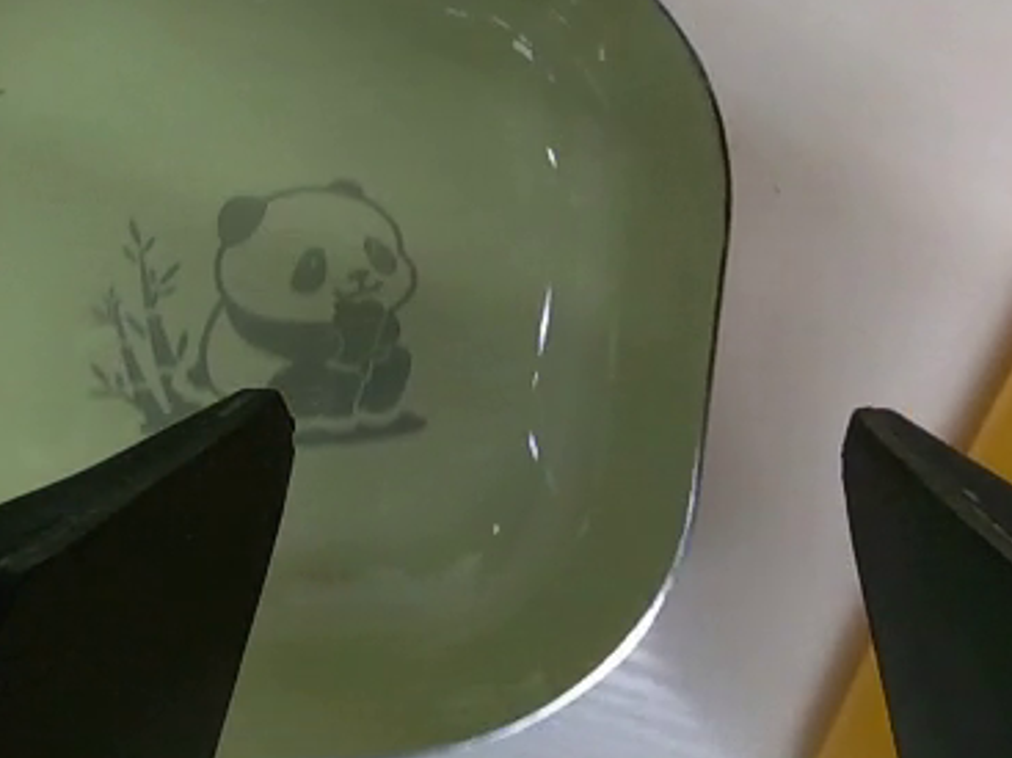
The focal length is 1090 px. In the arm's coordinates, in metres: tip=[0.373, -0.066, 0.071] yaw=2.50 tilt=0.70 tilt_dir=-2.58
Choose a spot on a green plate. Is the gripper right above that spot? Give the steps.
Green plate: at (136, 183)
Going straight down, the gripper lands at: (483, 318)
Offset right in the image: about -0.058 m
Offset up in the image: about 0.028 m
Image right, in the arm's axes = (cos(yaw), sin(yaw)) = (cos(2.50), sin(2.50)) = (-0.801, 0.598)
Image up, in the arm's axes = (-sin(yaw), cos(yaw)) = (-0.598, -0.801)
Move = offset right * image right + offset up * image up = -0.058 * (-0.801, 0.598) + 0.028 * (-0.598, -0.801) = (0.030, -0.057) m
New position = tip + move = (0.373, -0.066) + (0.030, -0.057) = (0.403, -0.123) m
Length of the move = sqrt(0.030^2 + (-0.057)^2) = 0.064 m
Lined up (within 0.02 m)? 0.064 >= 0.02, so no
